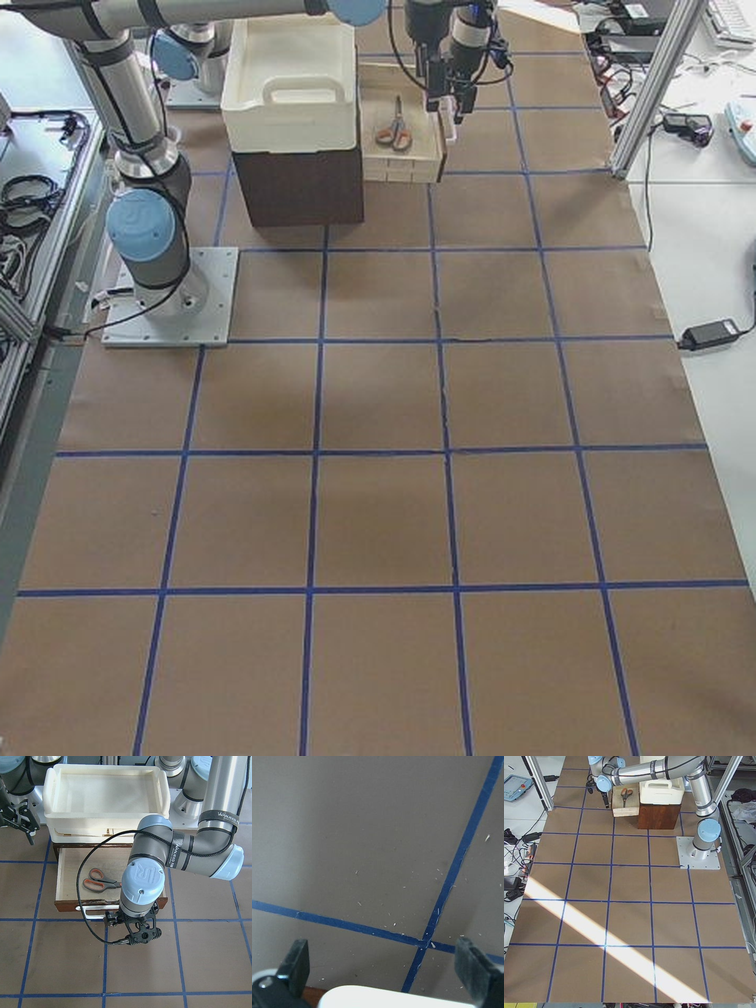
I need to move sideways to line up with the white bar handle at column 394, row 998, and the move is 1.1 cm to the right.
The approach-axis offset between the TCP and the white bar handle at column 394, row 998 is 1.5 cm.
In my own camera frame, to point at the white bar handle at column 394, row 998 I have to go down.
